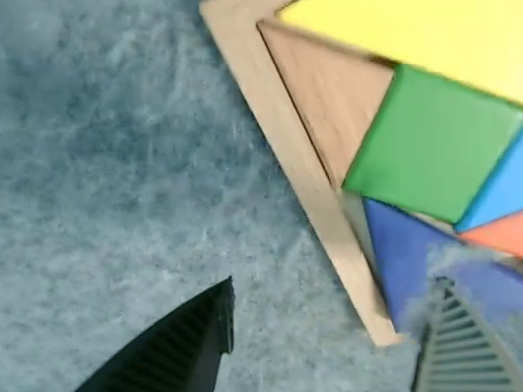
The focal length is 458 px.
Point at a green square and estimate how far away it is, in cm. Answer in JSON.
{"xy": [431, 139], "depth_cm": 11.8}
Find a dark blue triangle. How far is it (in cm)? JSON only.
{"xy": [405, 258], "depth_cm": 13.1}
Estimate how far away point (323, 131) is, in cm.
12.0
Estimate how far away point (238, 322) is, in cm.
16.8
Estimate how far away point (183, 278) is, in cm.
15.9
